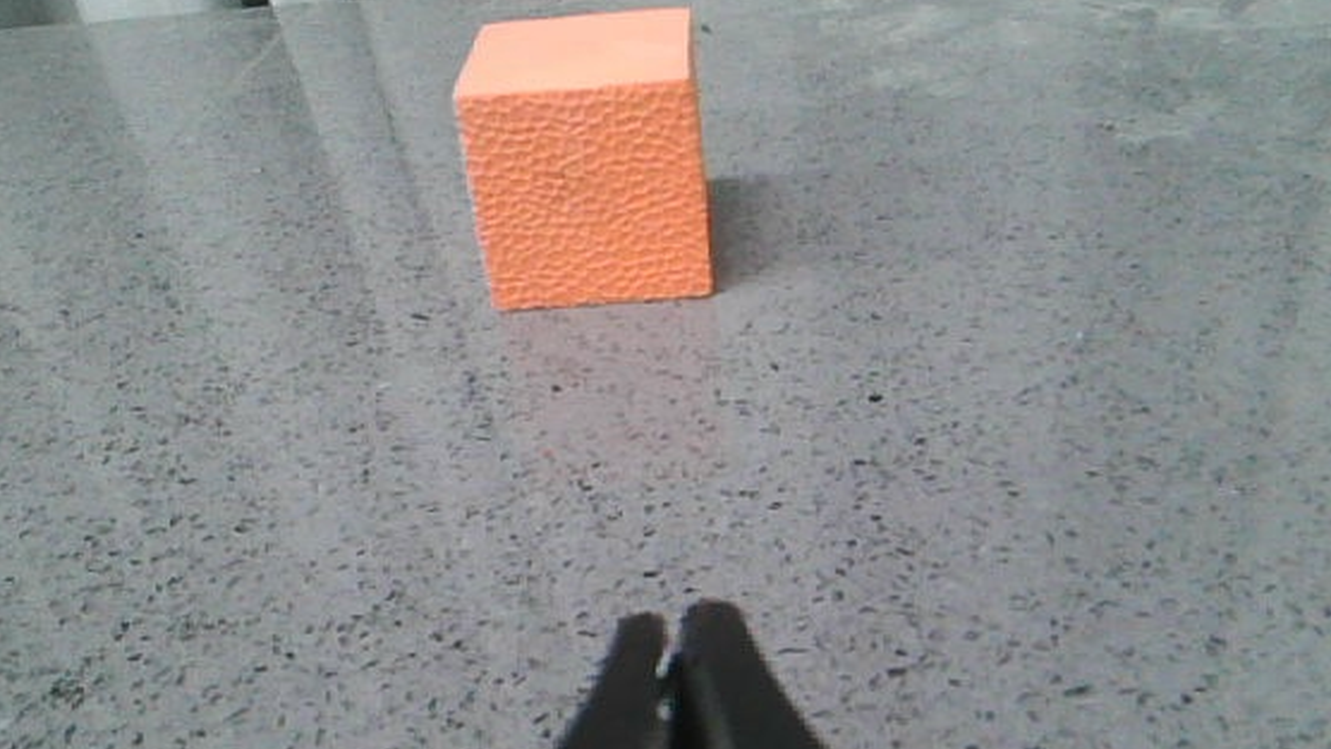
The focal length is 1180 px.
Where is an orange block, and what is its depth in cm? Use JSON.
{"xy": [587, 161], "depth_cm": 29.2}
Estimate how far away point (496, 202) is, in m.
0.298
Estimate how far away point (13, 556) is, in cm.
24.3
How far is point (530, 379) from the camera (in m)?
0.286
